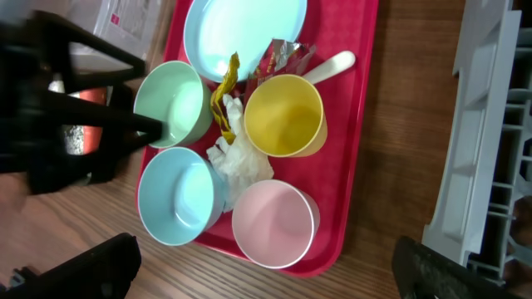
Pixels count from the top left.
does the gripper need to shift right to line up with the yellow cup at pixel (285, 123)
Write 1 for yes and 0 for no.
1
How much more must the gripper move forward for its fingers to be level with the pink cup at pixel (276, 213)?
Approx. 0.178 metres
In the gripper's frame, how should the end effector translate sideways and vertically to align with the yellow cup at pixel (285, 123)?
0.024 metres to the right; 0.032 metres down
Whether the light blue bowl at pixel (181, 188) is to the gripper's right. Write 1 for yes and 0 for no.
0
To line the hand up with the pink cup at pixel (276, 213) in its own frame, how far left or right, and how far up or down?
0.014 metres to the right; 0.123 metres down
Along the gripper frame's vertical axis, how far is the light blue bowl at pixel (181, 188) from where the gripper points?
0.138 metres down
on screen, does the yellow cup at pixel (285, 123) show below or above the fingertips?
Above
